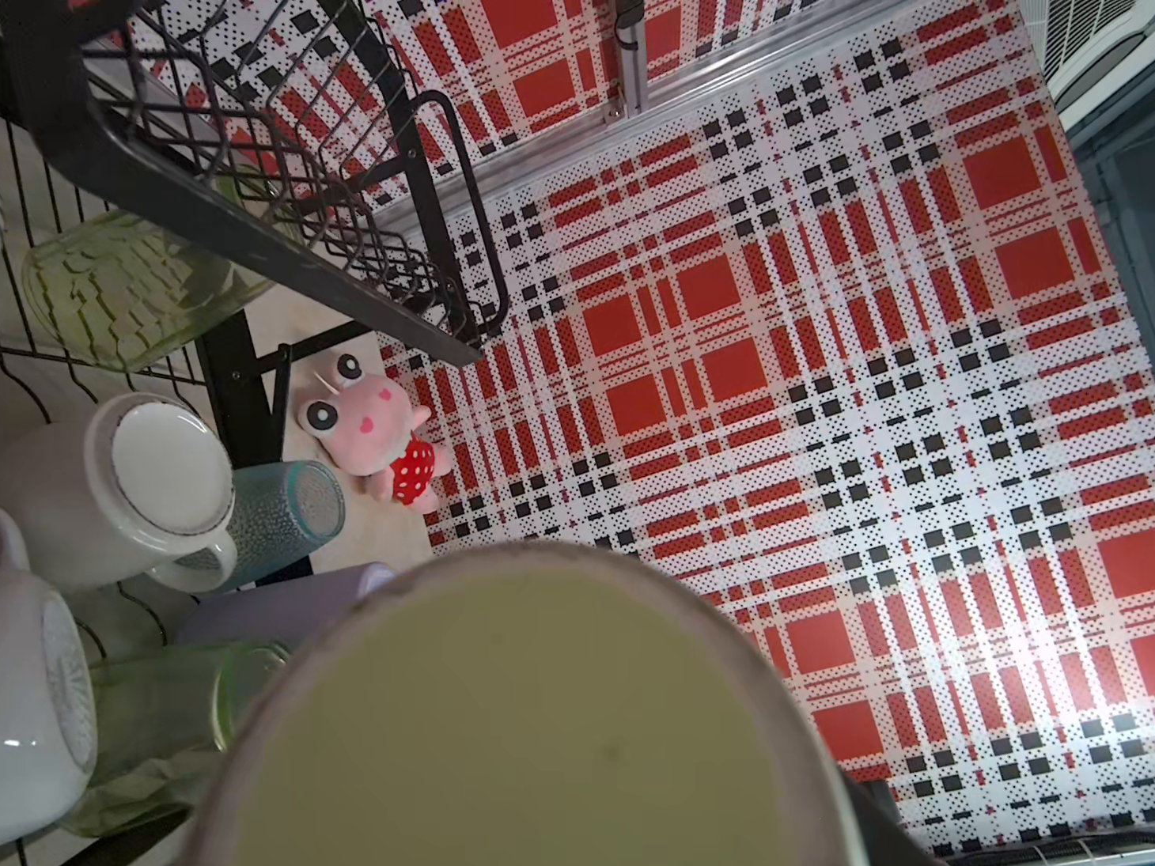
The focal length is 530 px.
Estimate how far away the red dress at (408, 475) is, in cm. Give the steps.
True size ≈ 7.7 cm
Edge pixels: (393, 498), (430, 445)
Size in the image = √((430 - 393)² + (498 - 445)²) = 65 px
Depth = focal length · true size / size in the image = 530 · 7.7 / 65 = 62.8 cm
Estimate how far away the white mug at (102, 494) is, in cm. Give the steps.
True size ≈ 8.7 cm
Edge pixels: (102, 402), (102, 585)
Size in the image = 585 - 402 = 183 px
Depth = focal length · true size / size in the image = 530 · 8.7 / 183 = 25.2 cm
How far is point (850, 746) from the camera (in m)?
0.715
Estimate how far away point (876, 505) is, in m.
0.700
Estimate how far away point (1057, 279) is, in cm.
65.1
